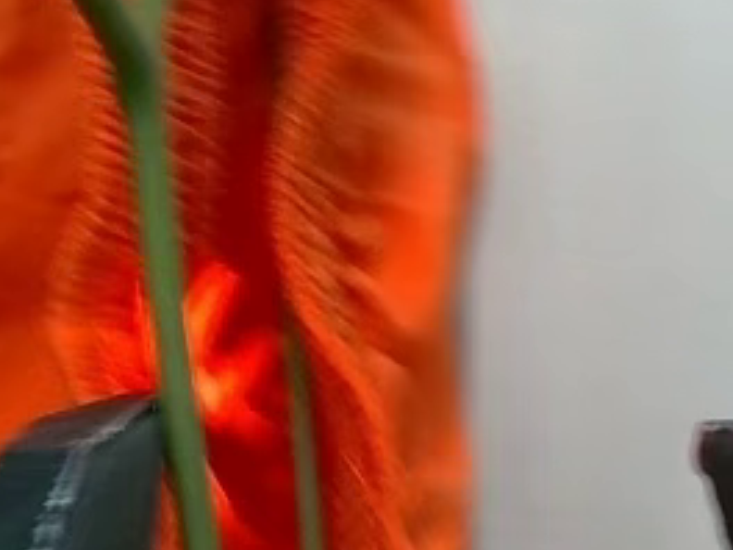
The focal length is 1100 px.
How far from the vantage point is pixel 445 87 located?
27.3cm

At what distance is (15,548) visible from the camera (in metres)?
0.066

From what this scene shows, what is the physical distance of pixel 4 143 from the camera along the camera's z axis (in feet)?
1.001

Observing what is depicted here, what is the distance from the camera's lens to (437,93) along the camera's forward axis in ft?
0.882

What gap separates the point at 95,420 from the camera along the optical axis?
8.5 cm
